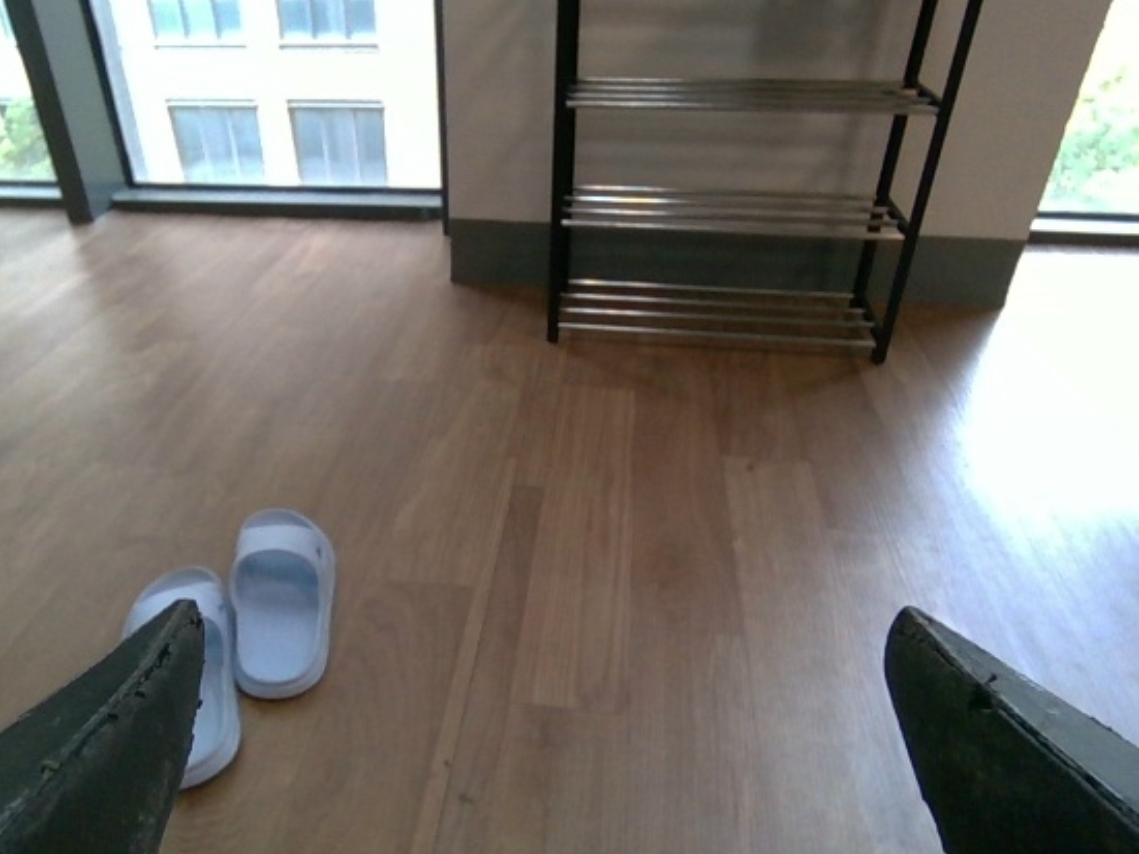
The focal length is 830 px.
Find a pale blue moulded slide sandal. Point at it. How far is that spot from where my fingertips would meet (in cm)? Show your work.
Where the fingertips would meet: at (542, 628), depth ≈ 10.0 cm
Pale blue moulded slide sandal: at (282, 577), depth ≈ 81.7 cm
Forward = object depth − fingertip depth = 81.7 − 10.0 = 71.7 cm
Right of the fingertips ≈ -20.2 cm
Down from the fingertips ≈ 11.1 cm
Distance = √(forward² + right² + down²) = √(71.7² + (-20.2)² + 11.1²) = 75.3 cm
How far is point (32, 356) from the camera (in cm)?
124.0
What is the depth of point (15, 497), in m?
0.956
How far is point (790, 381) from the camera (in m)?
1.217
